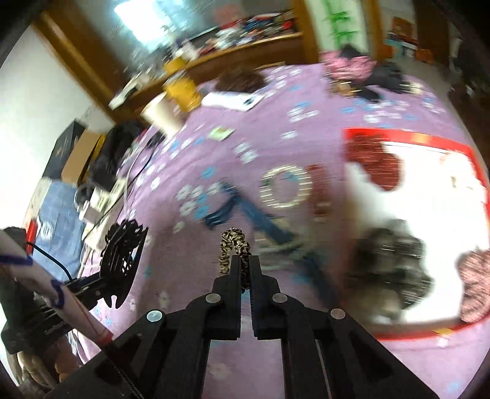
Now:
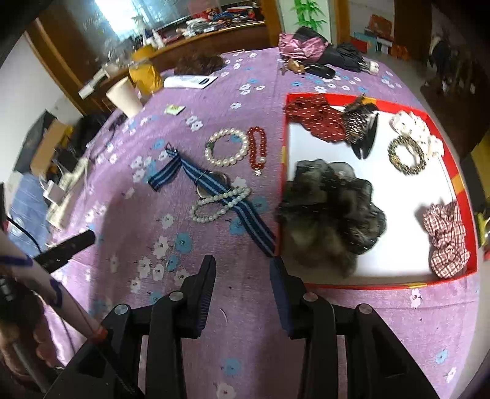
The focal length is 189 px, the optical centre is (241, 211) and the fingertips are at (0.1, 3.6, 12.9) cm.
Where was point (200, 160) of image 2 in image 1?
[258, 200]
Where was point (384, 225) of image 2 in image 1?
[430, 286]
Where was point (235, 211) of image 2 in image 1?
[299, 263]
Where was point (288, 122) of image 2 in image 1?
[347, 161]
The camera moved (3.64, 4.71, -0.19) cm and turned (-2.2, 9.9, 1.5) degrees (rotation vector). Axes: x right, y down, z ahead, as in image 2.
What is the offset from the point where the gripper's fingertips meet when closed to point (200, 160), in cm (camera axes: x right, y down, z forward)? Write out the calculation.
Match in image 1: (258, 200)
Lens distortion: small
With the camera's turn undone = (258, 200) rotated by (2.2, -9.9, -1.5) degrees = (225, 193)
Parallax in y = 193 − 160 = 33 px
Pixels from centre = 193 − 211 = -18 px
Depth = (focal length × move down − pixels from centre × move ahead) / parallax = (189 × 4.71 − (-18) × (-0.19)) / 33 = (890.19 − 3.42) / 33 = 886.77 / 33 = 26.9 cm
Right of the camera ≈ -6.2 cm
Down from the camera ≈ -7.6 cm
Offset = (right, down, depth) − fingertips = (-6.2, -7.6, 26.9) − (0.1, 3.6, 12.9) = (-6.3, -11.2, 14.0) cm
Is that point where the fingertips would close? no
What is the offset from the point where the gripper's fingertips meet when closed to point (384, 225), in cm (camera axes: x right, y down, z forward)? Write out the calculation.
Match in image 1: (430, 286)
Lens distortion: too large to triangulate
Depth by eye ≈ 11.9 cm
Right of the camera ≈ 11.4 cm
Down from the camera ≈ 1.1 cm
Offset = (right, down, depth) − fingertips = (11.4, 1.1, 11.9) − (0.1, 3.6, 12.9) = (11.3, -2.5, -1.0) cm
Is that point where the fingertips would close? no
